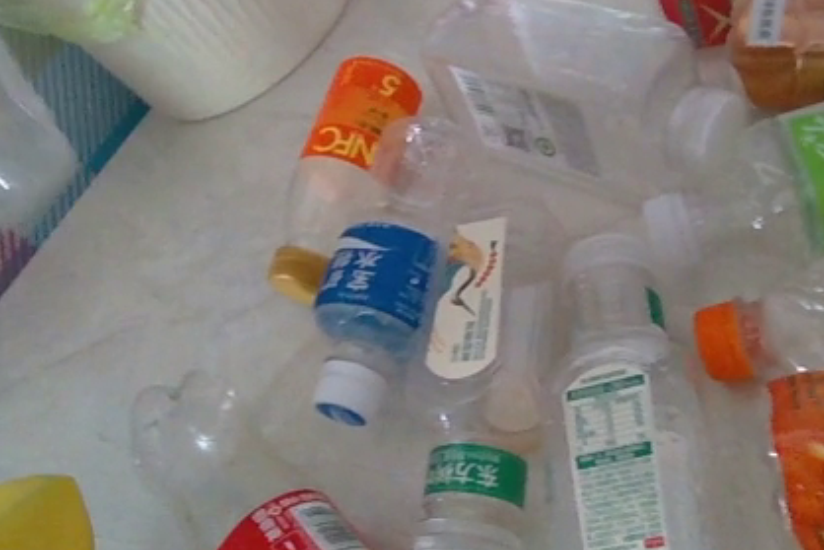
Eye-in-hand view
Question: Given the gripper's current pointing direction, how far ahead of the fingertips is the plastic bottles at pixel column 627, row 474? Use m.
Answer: Approx. 0.122 m.

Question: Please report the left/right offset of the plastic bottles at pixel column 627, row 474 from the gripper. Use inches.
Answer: Right: 2.1 in.

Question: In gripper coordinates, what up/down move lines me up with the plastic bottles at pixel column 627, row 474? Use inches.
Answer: Down: 4.5 in.

